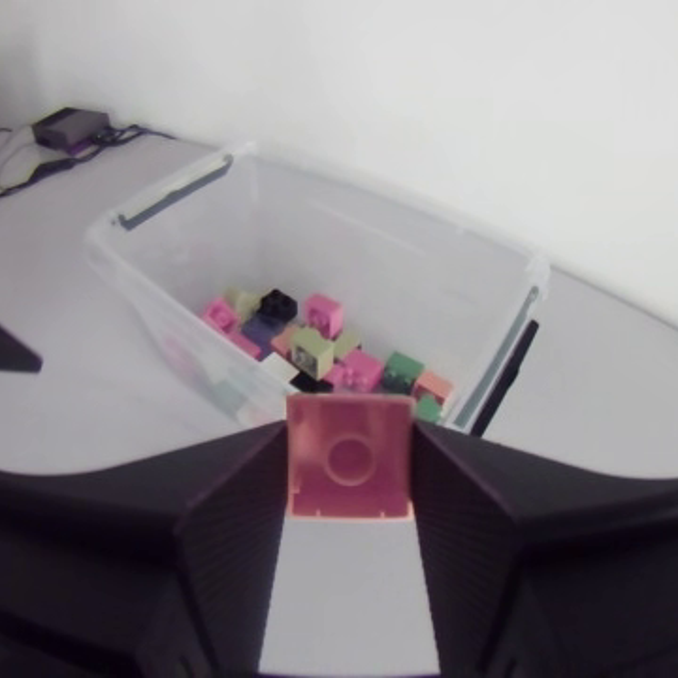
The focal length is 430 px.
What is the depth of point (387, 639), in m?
0.246
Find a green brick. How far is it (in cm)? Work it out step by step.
Pixel: (311, 351)
Edges: (292, 336), (329, 367)
Size in the image = sqrt((329 - 292)^2 + (367 - 336)^2) = 48 px
Actual size: about 4.0 cm
Distance = focal length * actual size / size in the image = 430 * 4.0 / 48 = 35.8 cm
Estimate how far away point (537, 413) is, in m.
0.385
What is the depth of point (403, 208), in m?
0.305
